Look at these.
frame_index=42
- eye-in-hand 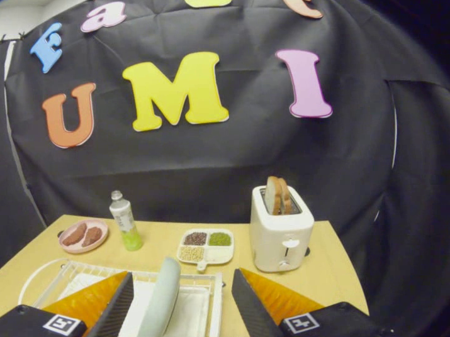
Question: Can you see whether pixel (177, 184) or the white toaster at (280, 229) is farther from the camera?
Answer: pixel (177, 184)

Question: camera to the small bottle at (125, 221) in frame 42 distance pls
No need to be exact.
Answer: 507 mm

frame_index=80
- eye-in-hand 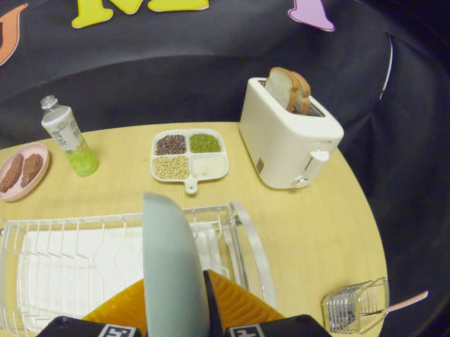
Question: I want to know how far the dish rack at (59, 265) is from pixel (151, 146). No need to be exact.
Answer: 381 mm

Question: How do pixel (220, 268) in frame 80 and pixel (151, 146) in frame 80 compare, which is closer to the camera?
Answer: pixel (220, 268) in frame 80

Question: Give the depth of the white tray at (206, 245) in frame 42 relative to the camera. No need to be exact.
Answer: 558 mm

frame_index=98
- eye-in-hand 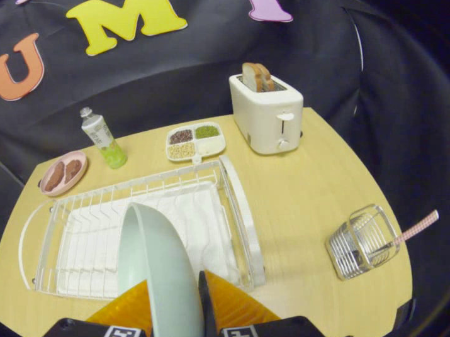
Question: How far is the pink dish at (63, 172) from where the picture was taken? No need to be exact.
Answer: 537 mm

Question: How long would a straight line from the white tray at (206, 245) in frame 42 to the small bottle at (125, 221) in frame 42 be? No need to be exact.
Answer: 255 mm

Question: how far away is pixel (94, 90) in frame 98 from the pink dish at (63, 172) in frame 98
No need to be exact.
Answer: 357 mm

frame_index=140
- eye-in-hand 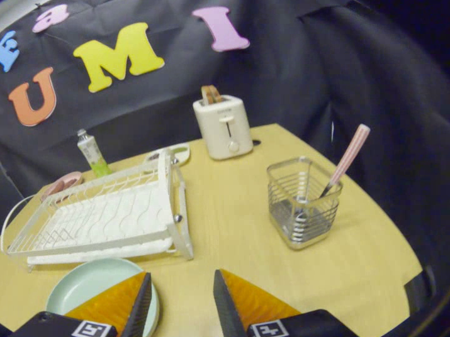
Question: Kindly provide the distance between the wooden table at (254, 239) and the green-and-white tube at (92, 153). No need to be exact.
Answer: 569 mm

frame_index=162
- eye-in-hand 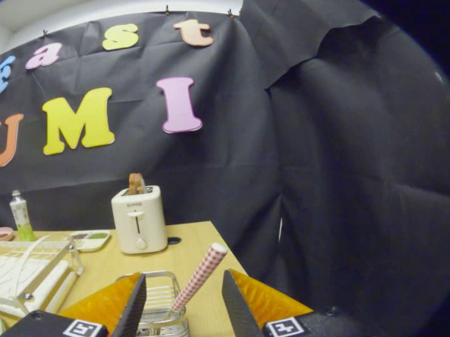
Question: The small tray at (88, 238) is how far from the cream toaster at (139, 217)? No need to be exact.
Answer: 266 mm

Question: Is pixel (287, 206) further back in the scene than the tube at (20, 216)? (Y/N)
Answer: Y

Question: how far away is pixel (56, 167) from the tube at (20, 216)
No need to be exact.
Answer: 330 mm

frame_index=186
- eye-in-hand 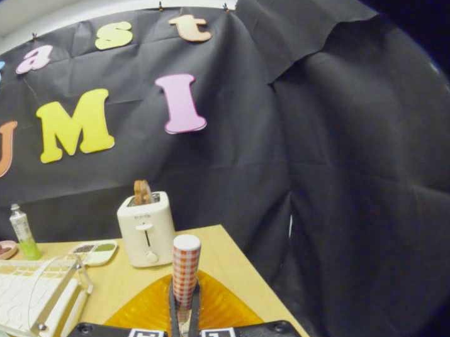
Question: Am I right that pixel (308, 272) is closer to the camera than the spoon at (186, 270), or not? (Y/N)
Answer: N

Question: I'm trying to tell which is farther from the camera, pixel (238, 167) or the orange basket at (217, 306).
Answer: pixel (238, 167)

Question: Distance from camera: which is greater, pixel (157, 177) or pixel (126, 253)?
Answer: pixel (157, 177)

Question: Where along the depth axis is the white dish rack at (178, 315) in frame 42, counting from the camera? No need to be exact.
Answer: 296 mm

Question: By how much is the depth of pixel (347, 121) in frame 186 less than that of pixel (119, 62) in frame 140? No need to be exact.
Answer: 162 mm

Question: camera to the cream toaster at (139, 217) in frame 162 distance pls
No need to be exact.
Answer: 420 mm

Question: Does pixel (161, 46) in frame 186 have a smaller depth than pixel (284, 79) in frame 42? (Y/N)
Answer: N

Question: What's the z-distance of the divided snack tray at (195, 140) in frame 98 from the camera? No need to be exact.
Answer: 587 mm

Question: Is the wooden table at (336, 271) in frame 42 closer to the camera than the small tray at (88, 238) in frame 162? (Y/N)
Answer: Y

